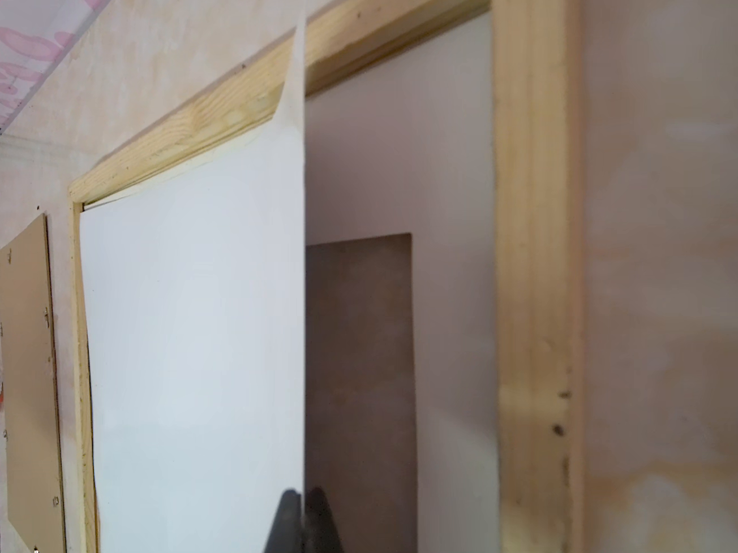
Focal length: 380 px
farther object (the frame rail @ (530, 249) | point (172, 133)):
point (172, 133)
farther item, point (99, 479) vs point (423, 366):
point (99, 479)
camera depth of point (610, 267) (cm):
10.4
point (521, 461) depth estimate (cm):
9.4
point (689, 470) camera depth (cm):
9.5
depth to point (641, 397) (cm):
10.0
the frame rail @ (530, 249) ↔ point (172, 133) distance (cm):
16.7
